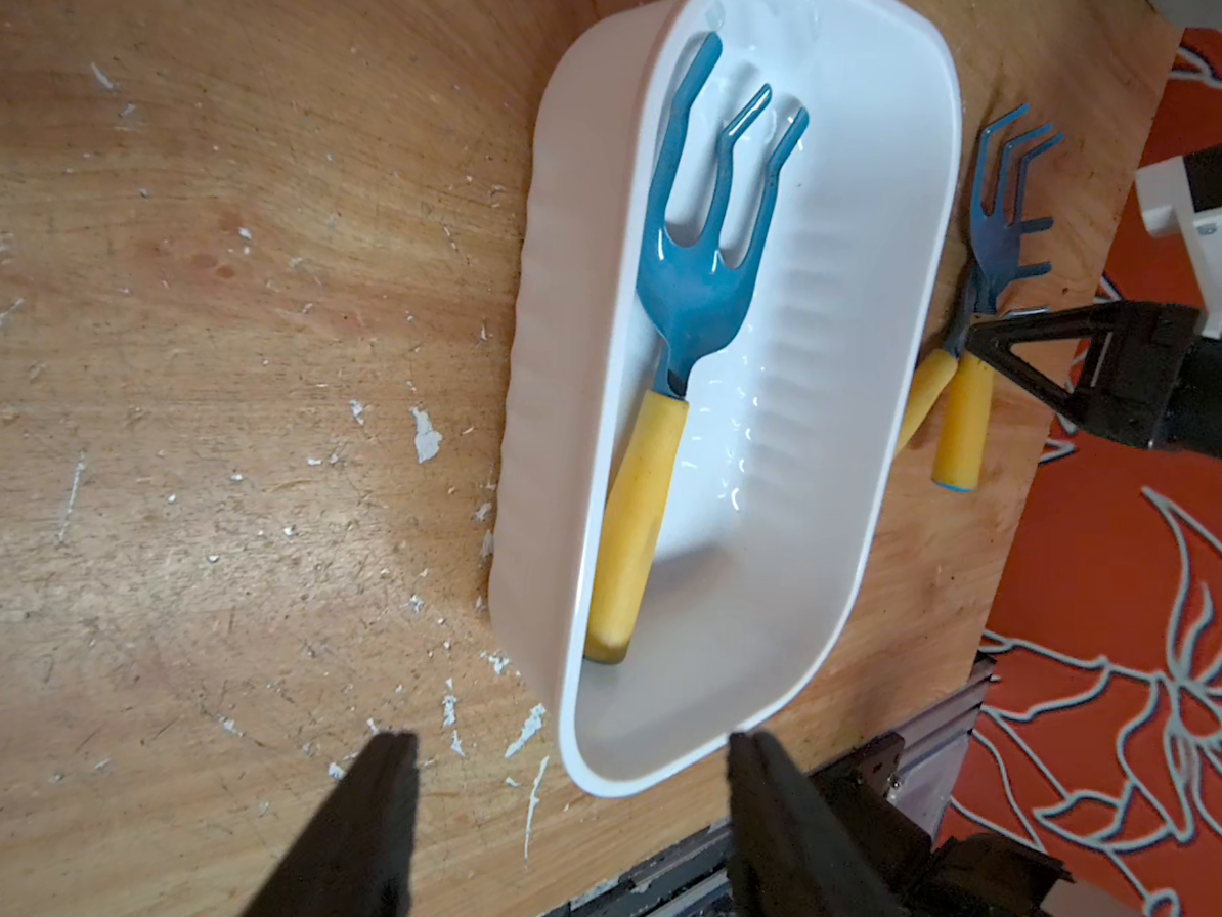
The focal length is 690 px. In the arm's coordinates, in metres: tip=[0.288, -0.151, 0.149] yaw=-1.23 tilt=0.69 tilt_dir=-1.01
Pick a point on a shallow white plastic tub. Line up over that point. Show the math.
Shallow white plastic tub: pixel (801, 396)
Where the gripper would land: (268, 440)
Gap right in the picture ≈ 0.214 m
Gap up in the picture ≈ -0.028 m (measured in the arm's xy plane; from this camera angle, the point appears above the landing spot)
Picture right, in the arm's axes = (cos(yaw), sin(yaw)) = (cos(-1.23), sin(-1.23)) = (0.334, -0.942)
Picture up, in the arm's axes = (-sin(yaw), cos(yaw)) = (0.942, 0.334)
Move = gap right * picture right + gap up * picture up = 0.214 * (0.334, -0.942) + (-0.028) * (0.942, 0.334) = (0.045, -0.211) m
Target = tip + move = (0.288, -0.151) + (0.045, -0.211) = (0.333, -0.362) m
Distance to move = sqrt(0.045^2 + (-0.211)^2) = 0.216 m
Lined up to begin with (within 0.02 m)? 0.216 >= 0.02, so no
